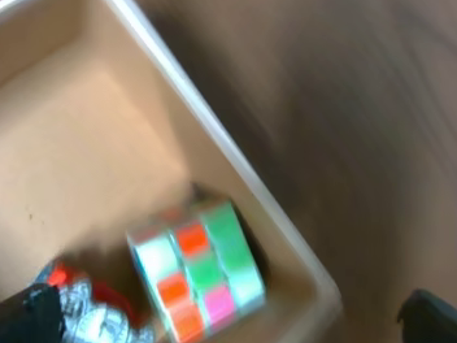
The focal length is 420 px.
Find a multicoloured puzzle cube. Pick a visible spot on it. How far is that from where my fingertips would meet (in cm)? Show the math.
Where the fingertips would meet: at (226, 320), depth ≈ 9.5 cm
Multicoloured puzzle cube: at (192, 252), depth ≈ 21.8 cm
Ahead = object depth − fingertip depth = 21.8 − 9.5 = 12.3 cm
Right of the fingertips ≈ -1.8 cm
Down from the fingertips ≈ 1.0 cm
Total distance = √(ahead² + right² + down²) = √(12.3² + (-1.8)² + 1.0²) = 12.5 cm
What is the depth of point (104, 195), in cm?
25.8
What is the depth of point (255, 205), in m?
0.202
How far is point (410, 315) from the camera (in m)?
0.089
